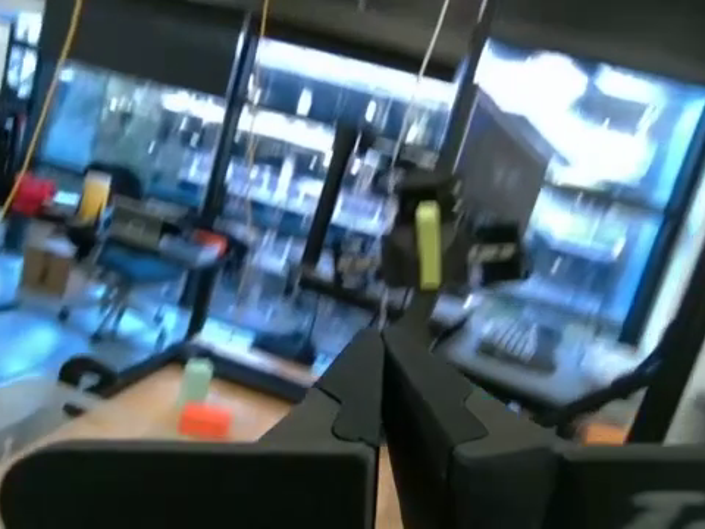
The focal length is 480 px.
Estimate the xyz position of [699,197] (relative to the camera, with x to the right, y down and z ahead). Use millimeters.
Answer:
(2278, -438, 3186)

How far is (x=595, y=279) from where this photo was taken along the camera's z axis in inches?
138.89

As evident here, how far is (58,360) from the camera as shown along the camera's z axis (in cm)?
241.8

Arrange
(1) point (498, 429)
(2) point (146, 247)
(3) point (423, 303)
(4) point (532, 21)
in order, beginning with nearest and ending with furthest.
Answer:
(1) point (498, 429) < (3) point (423, 303) < (2) point (146, 247) < (4) point (532, 21)

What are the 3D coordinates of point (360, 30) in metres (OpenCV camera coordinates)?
(0.051, -1.588, 3.226)

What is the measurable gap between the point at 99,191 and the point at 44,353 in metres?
0.955

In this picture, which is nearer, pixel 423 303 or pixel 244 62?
pixel 423 303

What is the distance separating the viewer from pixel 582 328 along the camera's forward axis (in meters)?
3.554

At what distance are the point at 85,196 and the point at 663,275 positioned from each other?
3.638 metres

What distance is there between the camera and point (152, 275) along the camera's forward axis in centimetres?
299.8

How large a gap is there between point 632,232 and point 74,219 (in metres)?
3.550

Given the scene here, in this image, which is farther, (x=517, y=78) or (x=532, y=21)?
(x=517, y=78)

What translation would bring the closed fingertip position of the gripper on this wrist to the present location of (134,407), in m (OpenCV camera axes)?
(-0.294, 0.169, 0.501)

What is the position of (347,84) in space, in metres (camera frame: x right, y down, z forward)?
(-0.042, -1.335, 3.532)

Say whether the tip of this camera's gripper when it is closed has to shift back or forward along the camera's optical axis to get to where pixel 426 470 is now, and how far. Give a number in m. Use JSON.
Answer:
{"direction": "back", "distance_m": 0.043}

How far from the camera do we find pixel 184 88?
3.525m

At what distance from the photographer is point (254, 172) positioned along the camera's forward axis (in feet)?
11.954

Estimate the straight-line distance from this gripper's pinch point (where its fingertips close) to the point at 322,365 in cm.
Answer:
315.3

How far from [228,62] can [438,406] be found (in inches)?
151.17

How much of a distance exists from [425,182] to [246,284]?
127.50 inches

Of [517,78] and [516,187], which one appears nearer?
[516,187]

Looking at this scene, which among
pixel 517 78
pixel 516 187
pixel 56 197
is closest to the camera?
pixel 516 187

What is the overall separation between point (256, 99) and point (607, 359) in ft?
10.269

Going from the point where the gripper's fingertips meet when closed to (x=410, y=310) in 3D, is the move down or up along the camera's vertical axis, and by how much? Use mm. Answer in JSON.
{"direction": "down", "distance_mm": 56}

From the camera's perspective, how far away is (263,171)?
363.7cm

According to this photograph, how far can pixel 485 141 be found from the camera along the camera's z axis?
1.055 m

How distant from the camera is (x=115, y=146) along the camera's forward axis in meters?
3.697
